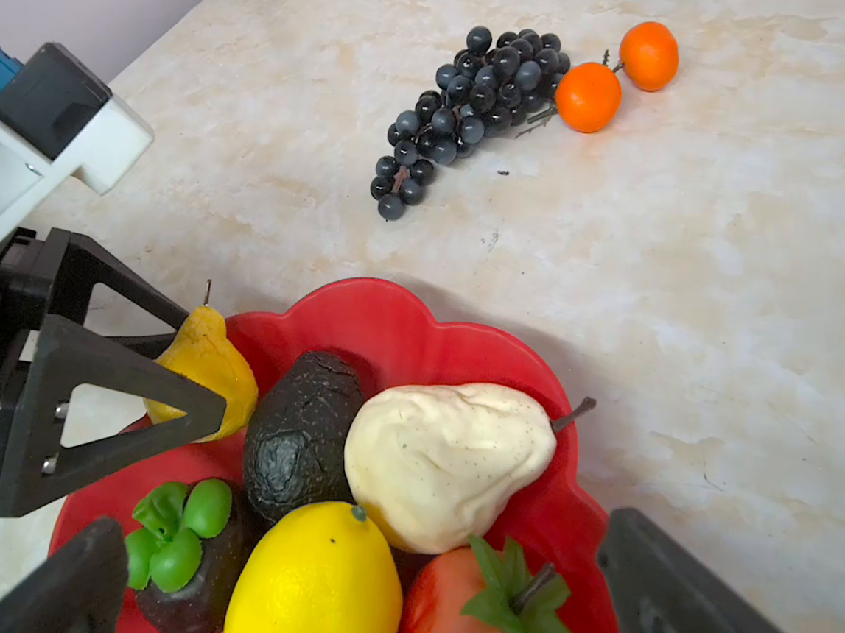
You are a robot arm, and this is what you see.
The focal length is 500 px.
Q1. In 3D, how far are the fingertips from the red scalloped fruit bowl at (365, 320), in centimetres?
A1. 17.9 cm

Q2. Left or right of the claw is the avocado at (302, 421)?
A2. left

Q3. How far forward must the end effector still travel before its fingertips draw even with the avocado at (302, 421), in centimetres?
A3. 11.3 cm

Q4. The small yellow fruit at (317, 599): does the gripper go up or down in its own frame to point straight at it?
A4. down

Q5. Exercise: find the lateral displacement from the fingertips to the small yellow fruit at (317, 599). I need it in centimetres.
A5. 1.8 cm to the left

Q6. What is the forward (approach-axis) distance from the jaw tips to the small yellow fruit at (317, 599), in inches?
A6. 1.7 in

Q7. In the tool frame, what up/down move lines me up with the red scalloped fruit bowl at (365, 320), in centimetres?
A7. 6.1 cm down

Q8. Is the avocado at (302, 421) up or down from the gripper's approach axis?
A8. down

